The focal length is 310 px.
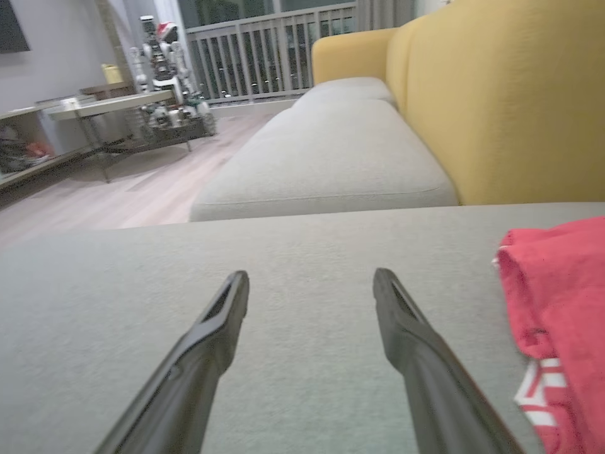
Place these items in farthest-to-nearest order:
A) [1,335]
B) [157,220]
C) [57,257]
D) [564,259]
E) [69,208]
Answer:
1. [69,208]
2. [157,220]
3. [57,257]
4. [1,335]
5. [564,259]

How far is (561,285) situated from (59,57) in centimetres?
358.6

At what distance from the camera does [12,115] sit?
1.97 m

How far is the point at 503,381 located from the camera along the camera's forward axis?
197 millimetres

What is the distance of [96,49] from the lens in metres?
2.94

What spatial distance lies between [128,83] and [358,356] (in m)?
3.42

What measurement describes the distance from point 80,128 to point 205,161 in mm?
1097

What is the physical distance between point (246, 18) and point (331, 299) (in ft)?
12.79

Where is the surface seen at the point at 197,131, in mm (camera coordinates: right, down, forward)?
(-957, -872, 2862)

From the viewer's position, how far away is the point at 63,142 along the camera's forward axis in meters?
2.27

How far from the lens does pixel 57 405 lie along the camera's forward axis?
0.23 m

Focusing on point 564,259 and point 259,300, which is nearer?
point 564,259

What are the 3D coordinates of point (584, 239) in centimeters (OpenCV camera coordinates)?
(20.6, 0.9, 22.1)

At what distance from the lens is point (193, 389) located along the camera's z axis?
2.70 inches

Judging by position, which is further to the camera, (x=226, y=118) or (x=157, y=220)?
(x=226, y=118)

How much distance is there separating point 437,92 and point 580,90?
0.41 m

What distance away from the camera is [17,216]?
1769 mm

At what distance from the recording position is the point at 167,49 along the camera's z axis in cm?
266.4

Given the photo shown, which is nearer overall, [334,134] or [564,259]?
[564,259]

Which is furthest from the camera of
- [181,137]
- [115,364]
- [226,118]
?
[226,118]

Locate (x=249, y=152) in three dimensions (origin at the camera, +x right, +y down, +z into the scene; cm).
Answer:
(-14.3, -20.3, 85.4)

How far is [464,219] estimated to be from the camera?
379 mm

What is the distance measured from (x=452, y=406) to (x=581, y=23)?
56.4cm
